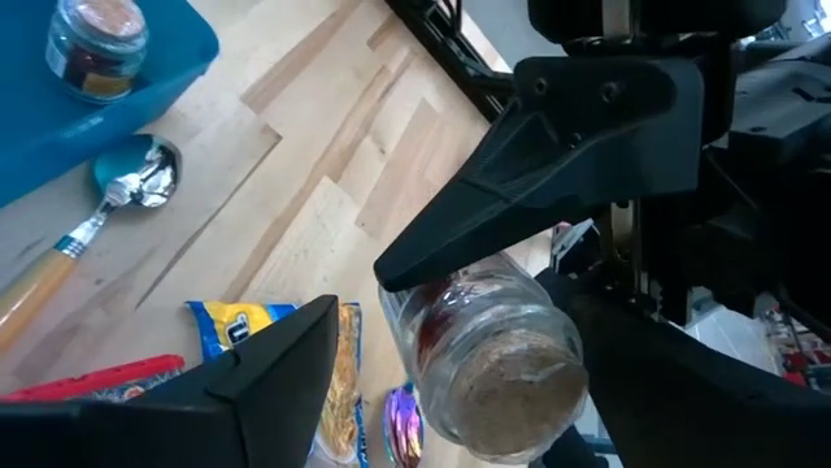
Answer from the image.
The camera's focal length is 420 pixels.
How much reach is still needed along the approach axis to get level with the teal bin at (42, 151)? About 8.2 centimeters
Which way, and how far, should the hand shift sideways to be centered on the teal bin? 17.1 centimeters to the left
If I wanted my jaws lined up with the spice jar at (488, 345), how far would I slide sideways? 0.4 centimeters to the right
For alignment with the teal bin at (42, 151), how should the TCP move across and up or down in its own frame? 17.1 centimeters to the left; 3.0 centimeters up
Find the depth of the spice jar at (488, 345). About 8.4 centimeters
